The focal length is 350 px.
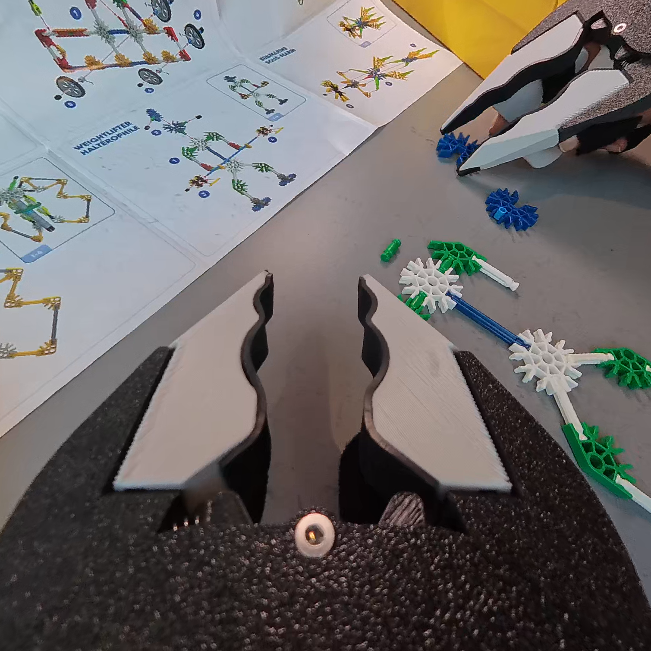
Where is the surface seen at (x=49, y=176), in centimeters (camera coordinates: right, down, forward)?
(-17.1, -9.4, 21.1)

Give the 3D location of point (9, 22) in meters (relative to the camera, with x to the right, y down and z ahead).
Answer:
(-0.203, -0.196, 0.215)

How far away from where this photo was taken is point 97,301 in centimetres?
18.0

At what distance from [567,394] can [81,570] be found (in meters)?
0.222

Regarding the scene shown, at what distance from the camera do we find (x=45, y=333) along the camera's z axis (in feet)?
0.551

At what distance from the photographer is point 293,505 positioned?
150 mm

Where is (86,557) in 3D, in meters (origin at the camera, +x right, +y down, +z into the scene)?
(-0.036, 0.035, 0.053)

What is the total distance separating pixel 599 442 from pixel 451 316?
0.097m

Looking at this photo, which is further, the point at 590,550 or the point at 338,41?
the point at 338,41

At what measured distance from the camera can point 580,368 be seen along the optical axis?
0.667ft

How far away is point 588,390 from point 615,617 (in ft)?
0.600

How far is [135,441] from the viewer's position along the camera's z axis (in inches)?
2.77

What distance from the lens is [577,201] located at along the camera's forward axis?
0.909ft

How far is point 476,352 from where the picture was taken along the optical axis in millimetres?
199

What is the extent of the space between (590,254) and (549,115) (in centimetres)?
10.0

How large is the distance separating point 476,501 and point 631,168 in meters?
0.393

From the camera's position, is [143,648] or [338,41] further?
[338,41]

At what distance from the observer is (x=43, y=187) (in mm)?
206

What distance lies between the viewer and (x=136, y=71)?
265 millimetres
